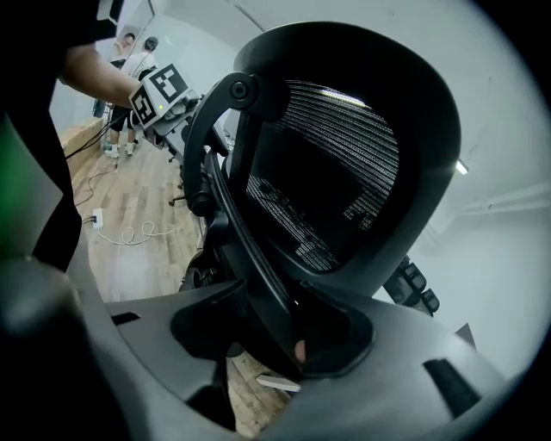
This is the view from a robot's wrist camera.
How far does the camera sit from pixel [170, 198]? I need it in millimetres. 1324 millimetres
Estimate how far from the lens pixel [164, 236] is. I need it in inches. 39.4 inches
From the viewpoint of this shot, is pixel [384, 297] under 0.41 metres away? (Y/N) N
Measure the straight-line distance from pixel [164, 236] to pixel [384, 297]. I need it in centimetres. 216.3 centimetres
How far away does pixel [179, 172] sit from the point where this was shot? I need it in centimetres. 173.5 centimetres
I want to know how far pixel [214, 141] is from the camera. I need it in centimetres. 23.2 centimetres
